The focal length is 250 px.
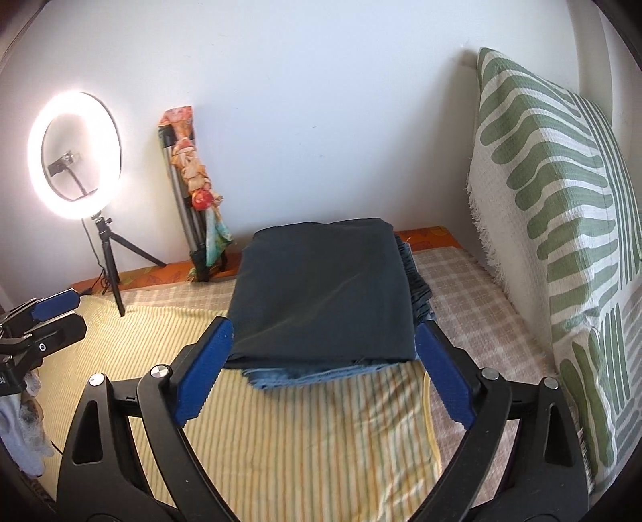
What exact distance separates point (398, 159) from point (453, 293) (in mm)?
263

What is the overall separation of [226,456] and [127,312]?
36.5cm

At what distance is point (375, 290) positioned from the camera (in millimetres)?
273

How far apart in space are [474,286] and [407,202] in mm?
220

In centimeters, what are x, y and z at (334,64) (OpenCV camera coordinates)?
(1.9, -31.1, 31.8)

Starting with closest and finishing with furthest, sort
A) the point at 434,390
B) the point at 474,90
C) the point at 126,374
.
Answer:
the point at 434,390, the point at 126,374, the point at 474,90

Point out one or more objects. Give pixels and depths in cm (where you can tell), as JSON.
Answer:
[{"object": "yellow striped sheet", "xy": [281, 442], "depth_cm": 21.0}, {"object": "dark navy pants", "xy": [325, 282], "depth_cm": 30.2}, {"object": "light blue garment", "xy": [281, 375], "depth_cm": 25.6}, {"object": "checked cloth", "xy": [462, 289], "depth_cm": 36.6}, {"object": "green-patterned cushion", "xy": [562, 201]}]

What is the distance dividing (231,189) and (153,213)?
192 mm

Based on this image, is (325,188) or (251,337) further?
(325,188)

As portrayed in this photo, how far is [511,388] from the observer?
0.053m

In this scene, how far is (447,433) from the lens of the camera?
0.197 meters

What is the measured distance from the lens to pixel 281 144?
1.303ft

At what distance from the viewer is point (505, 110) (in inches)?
10.83

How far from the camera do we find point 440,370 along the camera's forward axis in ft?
0.260

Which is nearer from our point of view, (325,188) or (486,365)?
(486,365)

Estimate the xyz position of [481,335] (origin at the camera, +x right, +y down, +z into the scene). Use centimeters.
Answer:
(22.8, 11.5, 29.1)

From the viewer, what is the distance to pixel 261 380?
252mm

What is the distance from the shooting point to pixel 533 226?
11.47 inches
